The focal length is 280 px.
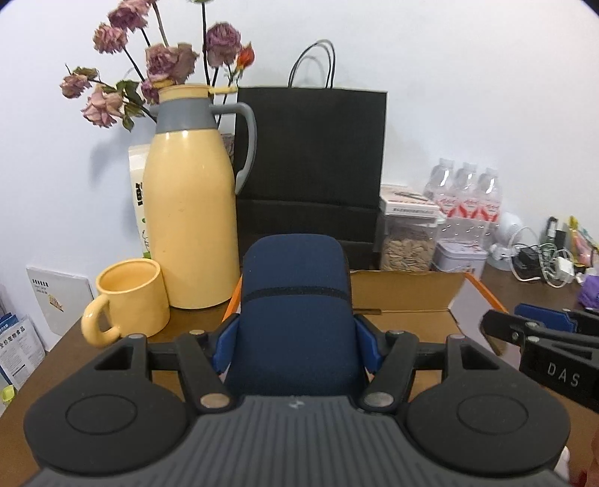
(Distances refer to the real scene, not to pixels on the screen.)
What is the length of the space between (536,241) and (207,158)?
833 millimetres

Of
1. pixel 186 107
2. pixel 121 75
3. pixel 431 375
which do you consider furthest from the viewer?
pixel 121 75

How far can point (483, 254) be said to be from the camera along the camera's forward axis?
0.466 meters

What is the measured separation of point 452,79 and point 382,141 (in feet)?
0.911

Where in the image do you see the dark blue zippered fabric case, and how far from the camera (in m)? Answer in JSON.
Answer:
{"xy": [295, 299], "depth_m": 0.127}

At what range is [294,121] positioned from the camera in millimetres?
429

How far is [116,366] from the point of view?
74 mm

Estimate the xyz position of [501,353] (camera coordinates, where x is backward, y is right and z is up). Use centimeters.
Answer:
(-25.4, 24.6, -12.5)

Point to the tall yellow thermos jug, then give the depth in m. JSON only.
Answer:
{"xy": [191, 209], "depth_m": 0.337}

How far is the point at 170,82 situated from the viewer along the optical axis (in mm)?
319

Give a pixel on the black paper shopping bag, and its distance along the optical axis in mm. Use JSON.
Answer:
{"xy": [310, 168], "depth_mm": 455}

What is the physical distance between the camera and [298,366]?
10.8 centimetres

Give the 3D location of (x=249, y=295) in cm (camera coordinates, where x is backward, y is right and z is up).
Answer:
(-13.1, -2.3, -2.1)

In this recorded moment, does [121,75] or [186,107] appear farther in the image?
[121,75]

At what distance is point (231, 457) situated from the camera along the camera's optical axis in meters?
0.041

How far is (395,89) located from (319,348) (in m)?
0.554

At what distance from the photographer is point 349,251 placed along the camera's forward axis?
49.4 cm

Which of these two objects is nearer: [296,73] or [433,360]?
[433,360]

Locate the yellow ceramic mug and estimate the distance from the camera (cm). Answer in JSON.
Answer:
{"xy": [129, 299], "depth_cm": 29.0}

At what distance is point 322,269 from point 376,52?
53.6cm

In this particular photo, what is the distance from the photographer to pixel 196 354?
0.269 feet
